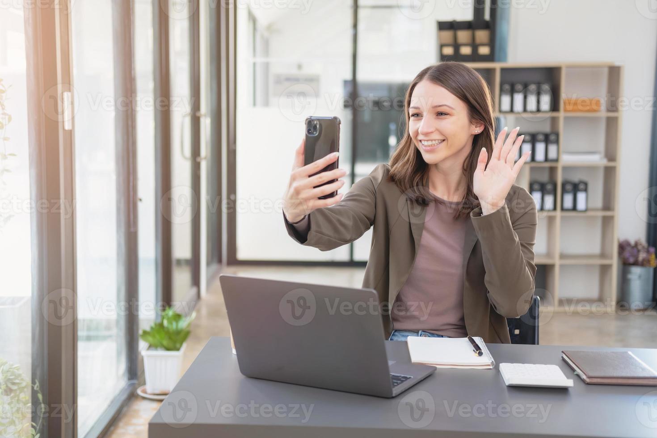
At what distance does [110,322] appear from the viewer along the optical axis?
2.62m

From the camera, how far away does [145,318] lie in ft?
10.7

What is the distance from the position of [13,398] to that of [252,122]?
4398mm

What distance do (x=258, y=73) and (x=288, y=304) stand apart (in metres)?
4.98

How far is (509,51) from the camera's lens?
15.6ft

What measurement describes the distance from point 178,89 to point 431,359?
2.99m

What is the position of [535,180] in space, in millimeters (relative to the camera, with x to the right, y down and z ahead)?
(1482, -273, 4613)

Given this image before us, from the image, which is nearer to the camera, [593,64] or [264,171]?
[593,64]

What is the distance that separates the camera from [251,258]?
6.06m

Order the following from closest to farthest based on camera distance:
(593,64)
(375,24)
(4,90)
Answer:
(4,90) → (593,64) → (375,24)

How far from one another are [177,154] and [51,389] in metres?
2.15

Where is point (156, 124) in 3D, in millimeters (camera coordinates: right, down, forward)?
(-907, -499, 3402)

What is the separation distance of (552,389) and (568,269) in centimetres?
383

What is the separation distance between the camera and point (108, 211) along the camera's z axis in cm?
256

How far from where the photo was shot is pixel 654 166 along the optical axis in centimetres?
452

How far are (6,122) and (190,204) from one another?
2655 millimetres

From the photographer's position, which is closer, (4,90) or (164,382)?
(4,90)

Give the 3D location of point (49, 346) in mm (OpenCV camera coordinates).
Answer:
(-815, 372, 1887)

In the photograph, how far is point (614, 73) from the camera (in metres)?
4.44

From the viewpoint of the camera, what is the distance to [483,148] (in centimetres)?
154

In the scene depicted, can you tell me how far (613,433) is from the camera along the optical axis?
0.95 m

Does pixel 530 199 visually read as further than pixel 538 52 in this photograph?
No

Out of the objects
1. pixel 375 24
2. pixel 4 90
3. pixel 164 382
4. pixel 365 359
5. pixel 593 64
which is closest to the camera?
pixel 365 359
